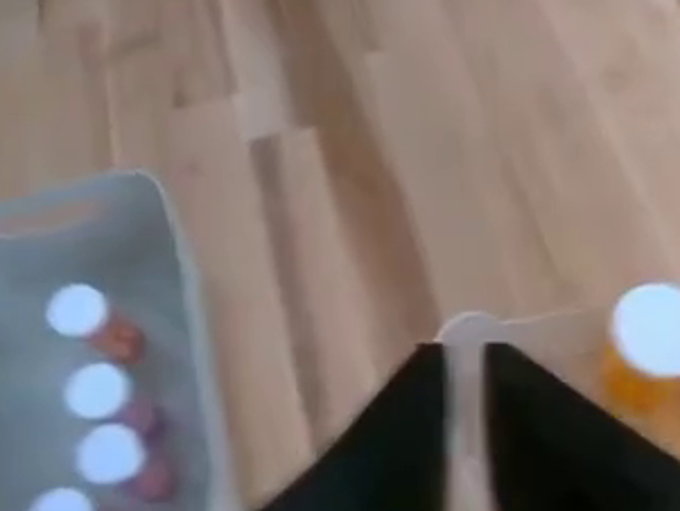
estimated 3D distance, the bottles at 658,328 to pixel 638,360 - 18mm
pixel 624,68 depth value - 470mm
range delta pixel 626,71 minus pixel 423,451 - 399mm
pixel 672,394 camera distance - 376mm
measured distance pixel 672,394 to pixel 624,68 - 220mm
distance from pixel 236,132 to pixel 423,451 - 431mm
